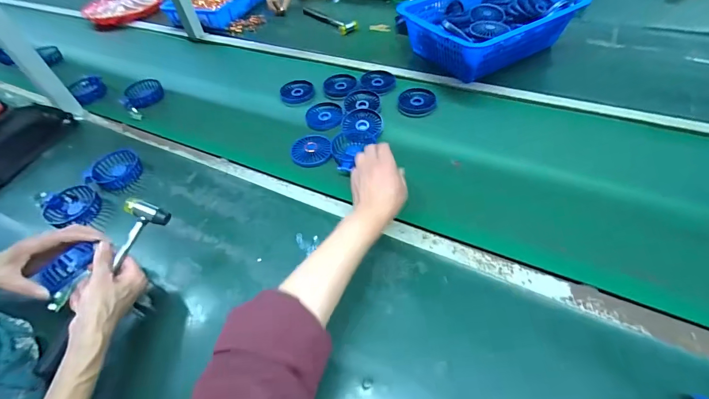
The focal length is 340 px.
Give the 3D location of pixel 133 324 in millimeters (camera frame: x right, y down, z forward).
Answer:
(-321, 180, 493)

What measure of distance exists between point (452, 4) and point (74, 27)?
125.5 centimetres

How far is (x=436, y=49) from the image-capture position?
2.635 feet

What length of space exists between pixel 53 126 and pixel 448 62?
0.927 m

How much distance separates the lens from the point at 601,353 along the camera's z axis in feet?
1.403

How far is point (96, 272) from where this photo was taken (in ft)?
1.422

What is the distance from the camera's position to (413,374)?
0.432 metres

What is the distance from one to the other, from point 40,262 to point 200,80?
576mm

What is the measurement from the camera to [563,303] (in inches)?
18.28

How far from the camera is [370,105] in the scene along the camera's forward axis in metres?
0.774

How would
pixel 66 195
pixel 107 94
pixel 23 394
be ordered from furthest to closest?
pixel 107 94
pixel 66 195
pixel 23 394

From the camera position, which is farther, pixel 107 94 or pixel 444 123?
pixel 107 94

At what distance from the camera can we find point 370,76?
0.846 metres

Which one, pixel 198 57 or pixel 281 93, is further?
pixel 198 57

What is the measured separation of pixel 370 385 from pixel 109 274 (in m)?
0.363

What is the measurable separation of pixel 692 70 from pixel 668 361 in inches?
29.00

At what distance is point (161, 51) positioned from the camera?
3.488 ft

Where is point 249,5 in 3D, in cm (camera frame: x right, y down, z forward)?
(-35.2, -65.0, 113.8)

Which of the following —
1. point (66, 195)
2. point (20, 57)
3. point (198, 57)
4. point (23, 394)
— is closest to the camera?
point (23, 394)

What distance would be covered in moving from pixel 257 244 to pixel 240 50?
716 mm

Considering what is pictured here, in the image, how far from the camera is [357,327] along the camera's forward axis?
1.528 feet

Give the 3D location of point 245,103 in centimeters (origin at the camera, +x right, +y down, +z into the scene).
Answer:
(-27.0, -23.6, 84.1)

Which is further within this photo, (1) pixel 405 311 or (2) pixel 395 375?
(1) pixel 405 311
